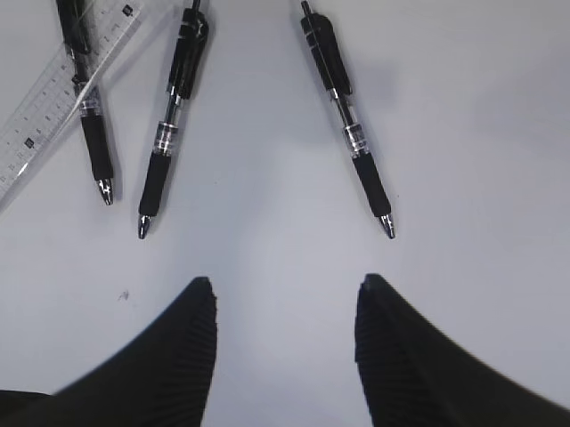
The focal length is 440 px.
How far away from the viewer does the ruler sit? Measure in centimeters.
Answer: 26.1 centimeters
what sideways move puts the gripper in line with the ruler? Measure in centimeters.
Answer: Left by 13.4 centimeters
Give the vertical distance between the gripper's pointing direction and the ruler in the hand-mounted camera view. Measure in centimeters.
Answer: Up by 1.6 centimeters
